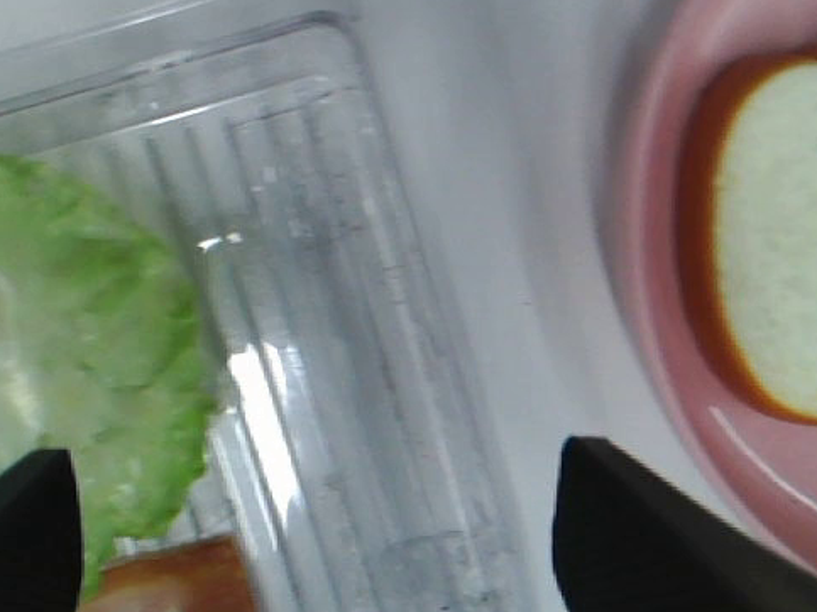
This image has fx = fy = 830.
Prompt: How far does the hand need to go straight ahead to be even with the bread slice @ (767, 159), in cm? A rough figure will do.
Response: About 10 cm

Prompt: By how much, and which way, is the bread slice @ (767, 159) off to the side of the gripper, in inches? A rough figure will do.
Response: Right: 4 in

